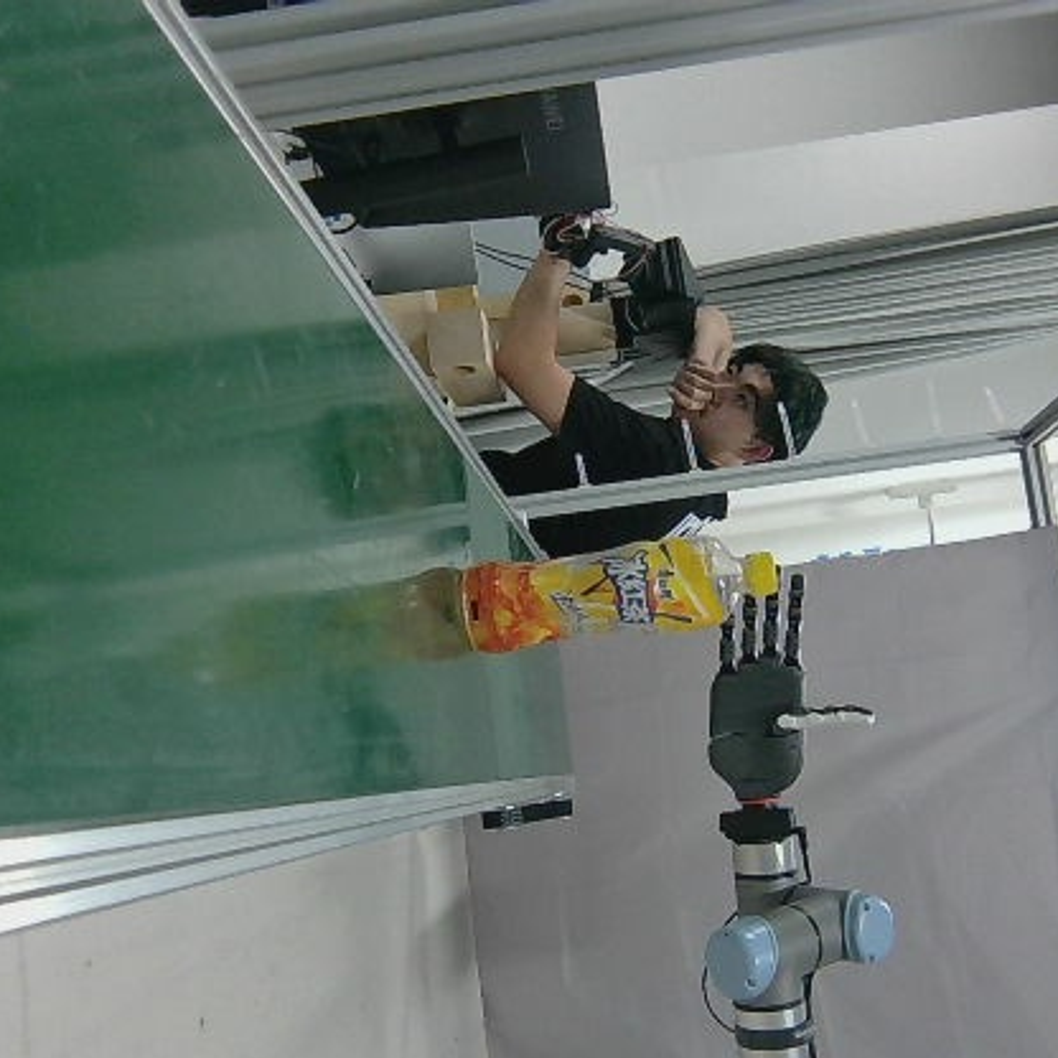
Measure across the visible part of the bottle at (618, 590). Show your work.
True span ~ 5.8 cm
Edges: (614, 550), (623, 626)
Apparent span = sqrt((623 - 614)**2 + (626 - 550)**2) = 77 px
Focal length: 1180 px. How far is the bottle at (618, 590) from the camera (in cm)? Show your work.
Depth = focal length * true span / apparent span = 1180 * 5.8 / 77 = 88.9 cm
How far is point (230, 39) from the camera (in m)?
0.584
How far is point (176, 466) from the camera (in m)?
0.335
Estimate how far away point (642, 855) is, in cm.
167.9
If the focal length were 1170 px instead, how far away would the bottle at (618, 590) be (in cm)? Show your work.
Depth = focal length * true span / apparent span = 1170 * 5.8 / 77 = 88.1 cm
